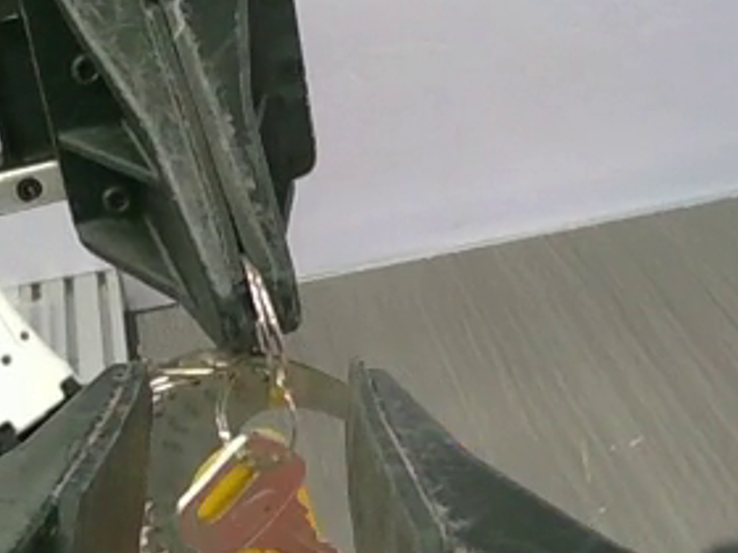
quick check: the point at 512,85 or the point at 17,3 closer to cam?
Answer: point at 17,3
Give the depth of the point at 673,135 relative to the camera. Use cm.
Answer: 98
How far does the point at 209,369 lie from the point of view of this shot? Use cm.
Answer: 18
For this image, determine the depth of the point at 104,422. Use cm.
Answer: 11
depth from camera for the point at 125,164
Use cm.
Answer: 20
